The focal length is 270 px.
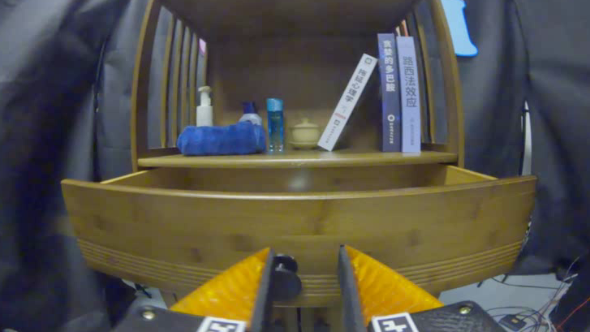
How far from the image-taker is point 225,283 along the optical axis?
10.3 cm

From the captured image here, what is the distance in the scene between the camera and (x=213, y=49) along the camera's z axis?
70.6cm

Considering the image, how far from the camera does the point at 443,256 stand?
165 mm

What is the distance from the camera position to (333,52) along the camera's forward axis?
2.317ft

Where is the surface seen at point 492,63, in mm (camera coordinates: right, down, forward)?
(726, -422, 709)

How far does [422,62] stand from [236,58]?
1.707ft

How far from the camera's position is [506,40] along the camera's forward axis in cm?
69.2

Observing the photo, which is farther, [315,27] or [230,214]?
[315,27]

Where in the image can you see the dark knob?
(285, 277)

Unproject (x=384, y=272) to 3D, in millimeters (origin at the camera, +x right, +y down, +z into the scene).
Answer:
(41, 59, 112)

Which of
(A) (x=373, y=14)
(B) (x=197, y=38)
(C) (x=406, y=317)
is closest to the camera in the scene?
(C) (x=406, y=317)

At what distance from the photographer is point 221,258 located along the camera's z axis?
6.82 inches

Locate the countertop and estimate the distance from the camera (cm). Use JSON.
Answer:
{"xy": [298, 158], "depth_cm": 39.1}

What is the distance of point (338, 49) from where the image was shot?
2.311 feet

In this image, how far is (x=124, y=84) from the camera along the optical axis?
0.69 m

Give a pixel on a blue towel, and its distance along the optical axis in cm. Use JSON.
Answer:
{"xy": [220, 139], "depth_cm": 48.4}

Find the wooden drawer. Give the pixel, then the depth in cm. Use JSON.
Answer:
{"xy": [301, 224], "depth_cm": 16.5}

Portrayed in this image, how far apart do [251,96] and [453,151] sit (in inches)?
21.96

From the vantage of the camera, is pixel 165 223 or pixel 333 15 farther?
pixel 333 15

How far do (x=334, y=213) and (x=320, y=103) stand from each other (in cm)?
61.5

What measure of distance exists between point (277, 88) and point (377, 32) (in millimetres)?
349
